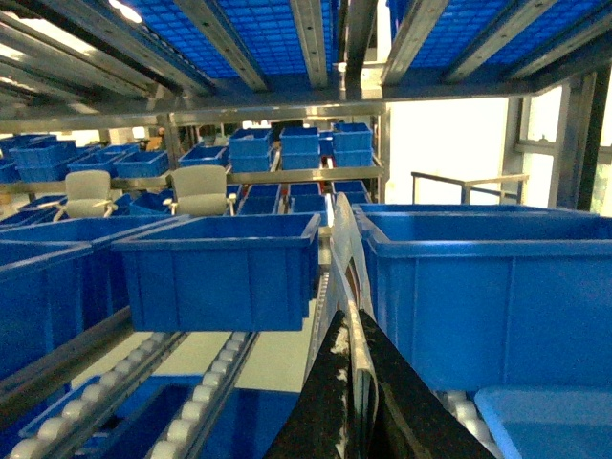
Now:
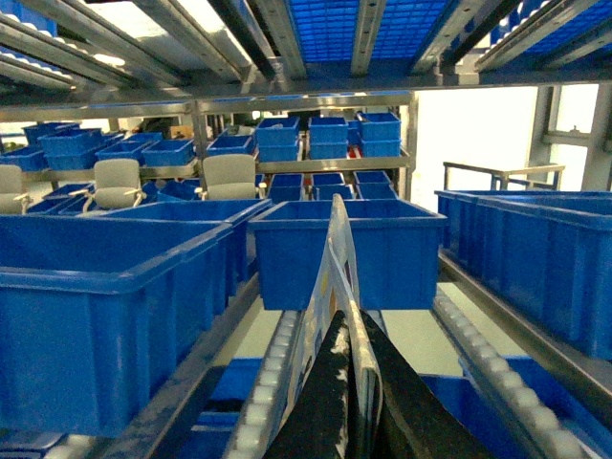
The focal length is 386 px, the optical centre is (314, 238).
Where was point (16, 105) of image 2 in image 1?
out of view
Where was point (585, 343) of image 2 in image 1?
hidden
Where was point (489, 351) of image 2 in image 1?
hidden
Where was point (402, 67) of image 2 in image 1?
[302, 82]
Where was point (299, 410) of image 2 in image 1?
on the gripper
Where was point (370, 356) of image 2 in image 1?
on the gripper
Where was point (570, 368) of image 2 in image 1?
hidden
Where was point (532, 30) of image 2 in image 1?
[400, 46]
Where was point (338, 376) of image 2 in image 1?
on the gripper
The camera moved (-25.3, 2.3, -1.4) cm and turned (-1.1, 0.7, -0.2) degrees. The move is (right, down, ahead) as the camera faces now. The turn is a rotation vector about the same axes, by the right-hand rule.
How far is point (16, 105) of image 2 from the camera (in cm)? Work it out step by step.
Match in image 1: out of view, so can't triangulate
Depth ≈ 110.6 cm
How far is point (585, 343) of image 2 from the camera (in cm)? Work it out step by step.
Match in image 1: hidden, so can't triangulate
Depth ≈ 46.7 cm
